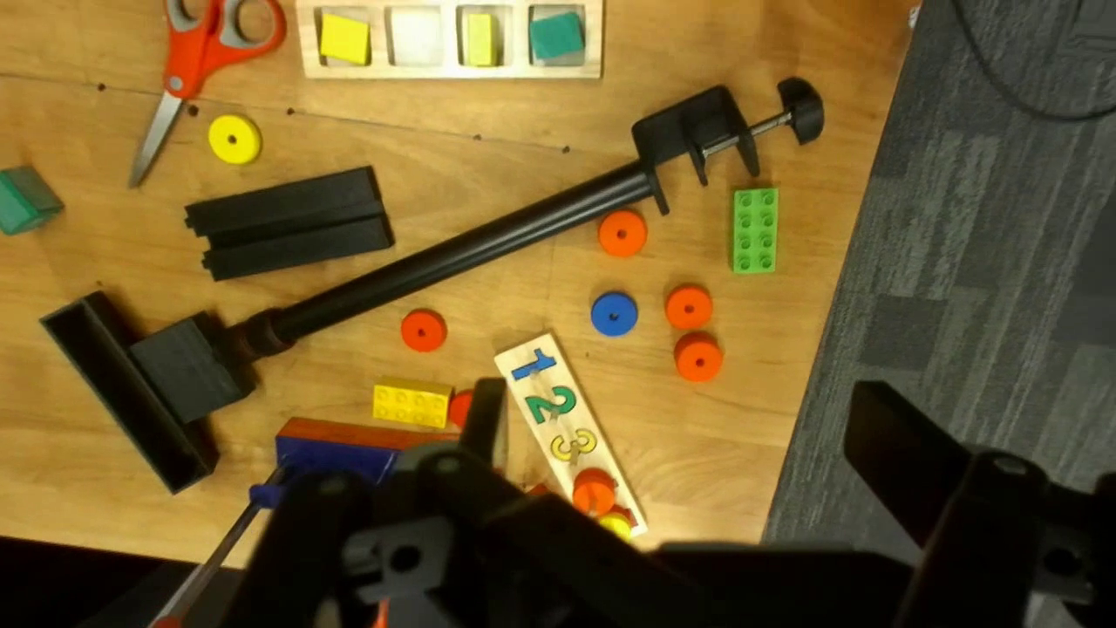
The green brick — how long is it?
6.4 centimetres
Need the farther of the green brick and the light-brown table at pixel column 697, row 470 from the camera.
the light-brown table
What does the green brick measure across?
3.5 centimetres
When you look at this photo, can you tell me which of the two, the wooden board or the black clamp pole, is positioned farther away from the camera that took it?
the wooden board
